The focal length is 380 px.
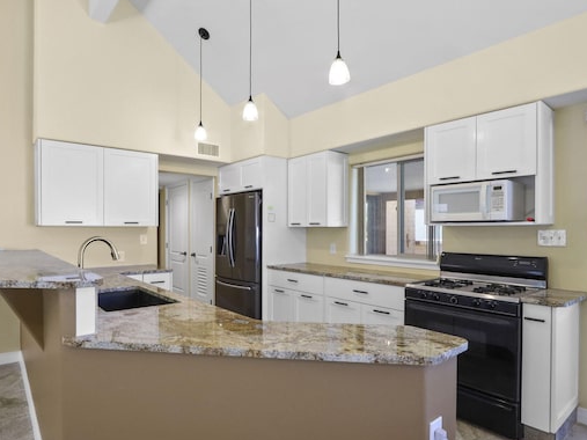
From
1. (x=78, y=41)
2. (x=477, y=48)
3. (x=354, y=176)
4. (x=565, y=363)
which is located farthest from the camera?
(x=354, y=176)

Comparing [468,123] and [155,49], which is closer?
[468,123]

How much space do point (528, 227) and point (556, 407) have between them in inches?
50.1

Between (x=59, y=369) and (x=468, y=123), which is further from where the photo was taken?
(x=468, y=123)

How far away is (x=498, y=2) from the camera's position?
2666 millimetres

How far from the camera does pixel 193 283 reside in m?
5.50

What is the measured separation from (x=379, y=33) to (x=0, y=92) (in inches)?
142

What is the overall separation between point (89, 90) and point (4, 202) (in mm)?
1376

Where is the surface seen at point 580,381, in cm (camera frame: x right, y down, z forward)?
(201, 114, 278)

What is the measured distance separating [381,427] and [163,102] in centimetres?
400

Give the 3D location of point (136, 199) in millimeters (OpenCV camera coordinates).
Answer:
(-1701, -218, 3958)

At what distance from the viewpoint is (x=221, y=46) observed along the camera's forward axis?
13.2ft

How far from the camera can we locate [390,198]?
4.17 meters

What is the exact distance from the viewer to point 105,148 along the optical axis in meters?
3.78

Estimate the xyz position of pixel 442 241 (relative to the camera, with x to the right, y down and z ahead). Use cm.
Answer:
(135, 20, 353)

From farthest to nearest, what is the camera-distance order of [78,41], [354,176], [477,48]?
[354,176] > [78,41] > [477,48]

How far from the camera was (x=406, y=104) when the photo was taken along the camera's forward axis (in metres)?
3.46

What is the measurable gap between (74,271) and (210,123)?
330 cm

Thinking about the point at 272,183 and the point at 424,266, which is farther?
the point at 272,183

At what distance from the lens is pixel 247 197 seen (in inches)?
174

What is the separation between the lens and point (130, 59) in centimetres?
397

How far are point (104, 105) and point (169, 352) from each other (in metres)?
3.33

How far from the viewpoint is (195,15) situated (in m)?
3.80
